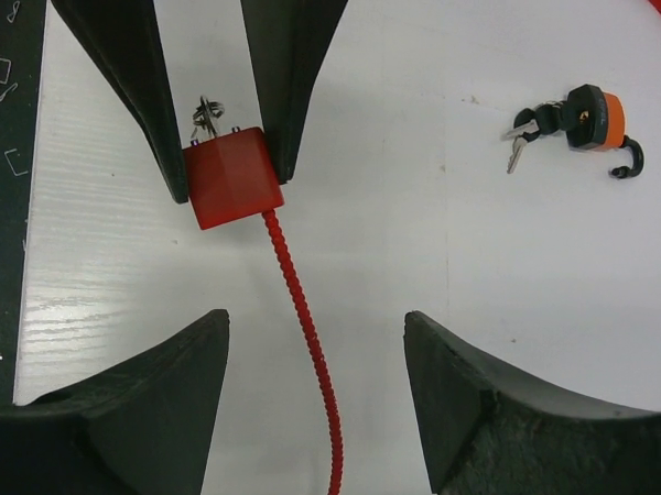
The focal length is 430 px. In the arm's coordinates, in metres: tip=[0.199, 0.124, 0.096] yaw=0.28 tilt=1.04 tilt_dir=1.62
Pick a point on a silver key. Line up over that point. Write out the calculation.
Silver key: pixel (519, 143)
Spot straight below the gripper: (254, 322)
Gap right in the picture ≈ 0.193 m
Gap up in the picture ≈ 0.131 m
Picture right, in the arm's axes = (cos(yaw), sin(yaw)) = (cos(0.28), sin(0.28)) = (0.961, 0.276)
Picture up, in the arm's axes = (-sin(yaw), cos(yaw)) = (-0.276, 0.961)
Move = gap right * picture right + gap up * picture up = 0.193 * (0.961, 0.276) + 0.131 * (-0.276, 0.961) = (0.149, 0.179) m
Goal = tip + move = (0.199, 0.124) + (0.149, 0.179) = (0.348, 0.303) m
Distance to move = sqrt(0.149^2 + 0.179^2) = 0.233 m
Lined up already (within 0.02 m)? 0.233 >= 0.02, so no
